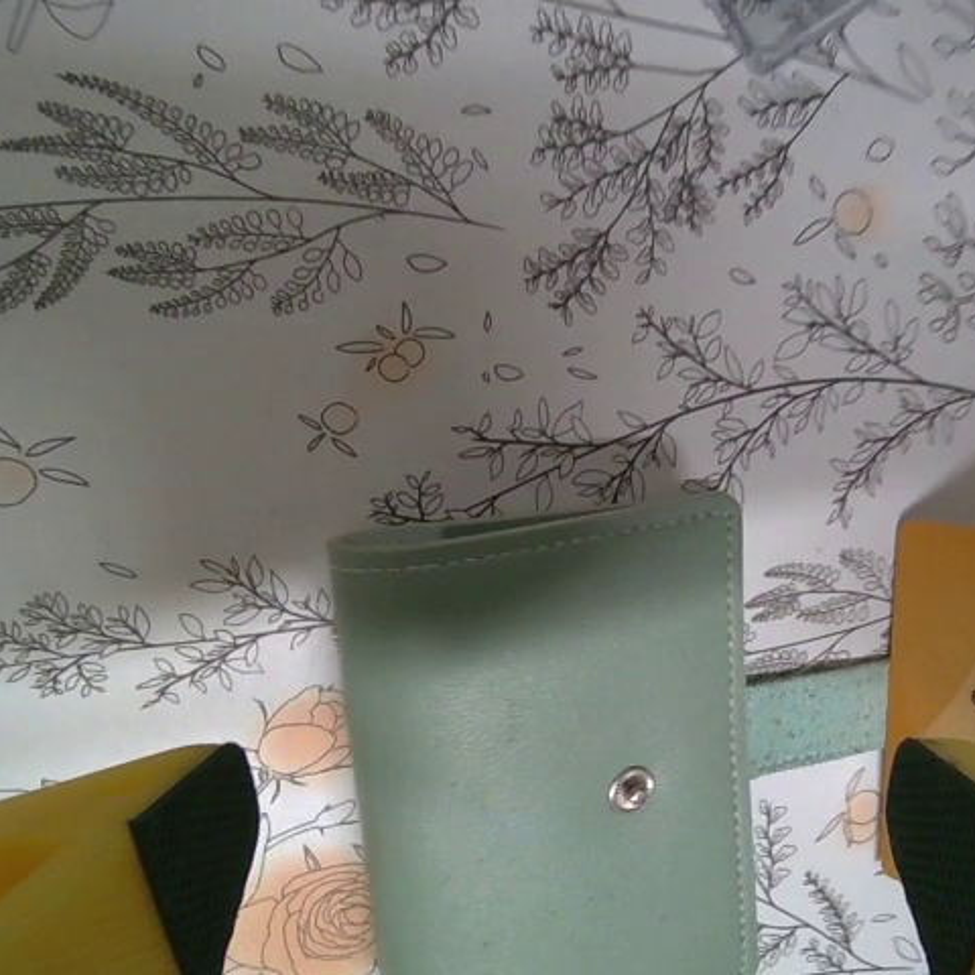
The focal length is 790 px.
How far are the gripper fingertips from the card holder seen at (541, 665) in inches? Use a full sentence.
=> The straight-line distance between the gripper tips and the card holder seen at (541, 665) is 1.7 inches.
